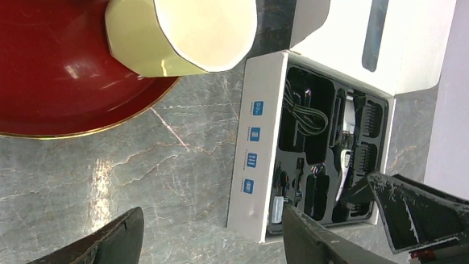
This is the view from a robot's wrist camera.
Input: Can you see if the yellow cup at [172, 26] is left of the fingertips?
A. Yes B. No
Output: A
Input: What distance along the pointing axis separates the jaws from the yellow cup at [172, 26]?
A. 145 mm B. 101 mm C. 207 mm
Output: B
Input: is the red plate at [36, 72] left of the jaws
A. Yes B. No
Output: A
